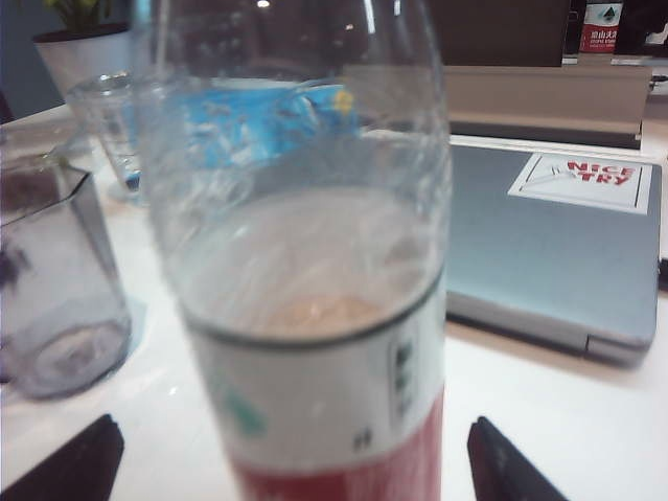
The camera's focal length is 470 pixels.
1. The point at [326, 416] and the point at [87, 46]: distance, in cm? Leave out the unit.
65.6
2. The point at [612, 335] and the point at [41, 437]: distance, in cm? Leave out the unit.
27.6
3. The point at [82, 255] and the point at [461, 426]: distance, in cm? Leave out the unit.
19.3
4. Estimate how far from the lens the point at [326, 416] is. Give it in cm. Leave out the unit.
9.7
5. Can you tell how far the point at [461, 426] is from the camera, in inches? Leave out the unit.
8.4
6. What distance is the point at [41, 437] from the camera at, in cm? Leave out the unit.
23.1
